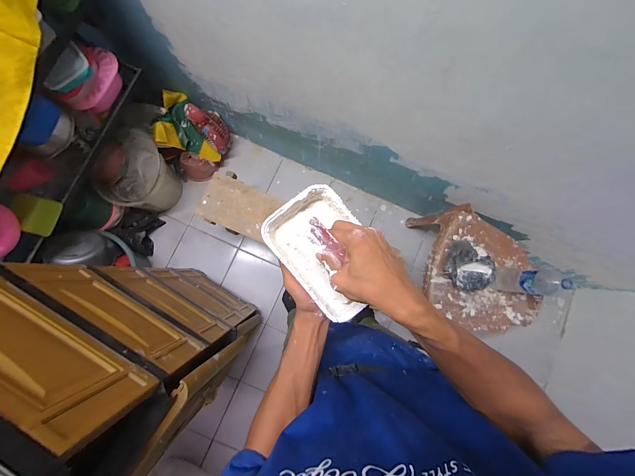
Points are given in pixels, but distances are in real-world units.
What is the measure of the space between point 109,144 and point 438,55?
1.12 metres

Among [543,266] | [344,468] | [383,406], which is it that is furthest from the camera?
[543,266]

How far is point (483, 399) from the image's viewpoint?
30.8cm

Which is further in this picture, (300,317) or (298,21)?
(298,21)

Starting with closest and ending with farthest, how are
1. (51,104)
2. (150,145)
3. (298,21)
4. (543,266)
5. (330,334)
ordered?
(330,334) < (298,21) < (51,104) < (150,145) < (543,266)

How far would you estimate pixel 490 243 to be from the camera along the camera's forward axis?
108.8cm

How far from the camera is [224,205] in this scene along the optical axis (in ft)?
3.17

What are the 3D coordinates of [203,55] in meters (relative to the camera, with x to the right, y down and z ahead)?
(-0.387, -0.617, 0.917)

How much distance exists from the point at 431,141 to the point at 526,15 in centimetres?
42.5

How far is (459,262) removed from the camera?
0.97 metres

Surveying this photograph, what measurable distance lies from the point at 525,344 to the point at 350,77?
1.61 metres

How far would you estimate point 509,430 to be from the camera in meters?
0.30

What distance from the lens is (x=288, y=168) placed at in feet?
4.74

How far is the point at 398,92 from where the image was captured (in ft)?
2.41

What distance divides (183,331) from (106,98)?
0.84 metres

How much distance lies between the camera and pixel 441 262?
1030 mm

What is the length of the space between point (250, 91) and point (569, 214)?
4.017 feet

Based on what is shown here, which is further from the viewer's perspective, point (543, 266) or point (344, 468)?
point (543, 266)

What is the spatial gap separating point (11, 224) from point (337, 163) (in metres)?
1.15

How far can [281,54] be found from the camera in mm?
762

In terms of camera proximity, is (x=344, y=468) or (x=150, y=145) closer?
(x=344, y=468)

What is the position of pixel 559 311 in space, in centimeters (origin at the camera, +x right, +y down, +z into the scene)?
(133.3, 40.4, 148.9)

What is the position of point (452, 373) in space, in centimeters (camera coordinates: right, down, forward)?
(15.3, 15.5, 30.9)
